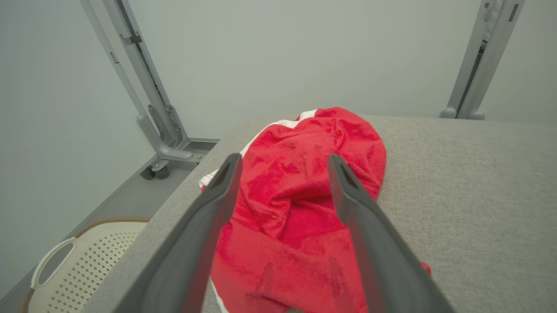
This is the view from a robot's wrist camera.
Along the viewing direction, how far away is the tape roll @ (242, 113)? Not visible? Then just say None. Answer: None
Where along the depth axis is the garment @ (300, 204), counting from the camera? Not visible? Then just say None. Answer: It's roughly 20.8cm from the lens.
